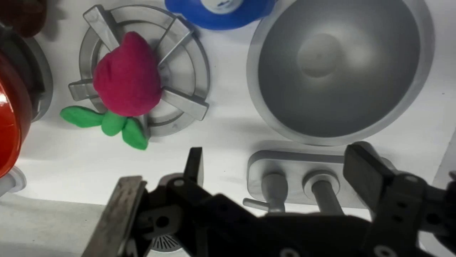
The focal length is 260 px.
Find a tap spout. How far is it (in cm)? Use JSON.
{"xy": [327, 197], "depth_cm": 24.9}
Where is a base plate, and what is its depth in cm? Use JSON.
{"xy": [294, 180], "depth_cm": 28.2}
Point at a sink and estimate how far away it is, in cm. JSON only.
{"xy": [320, 117], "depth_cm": 26.8}
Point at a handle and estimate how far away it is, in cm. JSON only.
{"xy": [274, 188], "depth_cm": 26.3}
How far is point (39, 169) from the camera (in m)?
0.34
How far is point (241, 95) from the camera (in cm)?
26.6
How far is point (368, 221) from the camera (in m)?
0.09
